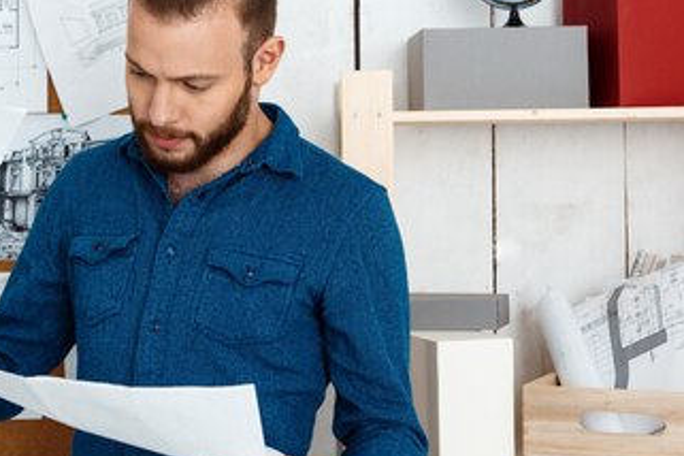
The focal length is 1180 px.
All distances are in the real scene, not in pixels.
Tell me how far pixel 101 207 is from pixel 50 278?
0.12 metres

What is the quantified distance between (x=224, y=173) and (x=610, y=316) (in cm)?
57

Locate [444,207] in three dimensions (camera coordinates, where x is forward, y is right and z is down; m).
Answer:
(1.72, 0.15, -0.03)

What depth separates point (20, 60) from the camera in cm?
166

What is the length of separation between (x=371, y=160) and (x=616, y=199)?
1.43ft

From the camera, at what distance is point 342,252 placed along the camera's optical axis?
1.26 meters

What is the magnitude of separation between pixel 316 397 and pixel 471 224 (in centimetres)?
50

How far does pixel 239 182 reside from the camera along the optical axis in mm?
1286

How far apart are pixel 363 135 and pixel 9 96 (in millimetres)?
531

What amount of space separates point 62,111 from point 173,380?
1.85 ft

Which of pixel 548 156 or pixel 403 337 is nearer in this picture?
pixel 403 337

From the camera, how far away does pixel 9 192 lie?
167 centimetres

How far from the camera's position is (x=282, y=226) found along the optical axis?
127cm

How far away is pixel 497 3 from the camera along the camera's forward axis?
5.20ft

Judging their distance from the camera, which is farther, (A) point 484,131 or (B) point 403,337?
(A) point 484,131

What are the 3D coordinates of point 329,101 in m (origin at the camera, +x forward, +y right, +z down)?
(1.70, -0.02, -0.18)

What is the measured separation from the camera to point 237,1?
1208mm

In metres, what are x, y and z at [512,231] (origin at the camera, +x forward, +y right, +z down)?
(1.73, 0.25, 0.00)

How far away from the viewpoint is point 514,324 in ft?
5.68

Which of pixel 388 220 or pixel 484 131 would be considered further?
pixel 484 131

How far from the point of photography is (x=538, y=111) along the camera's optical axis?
150cm
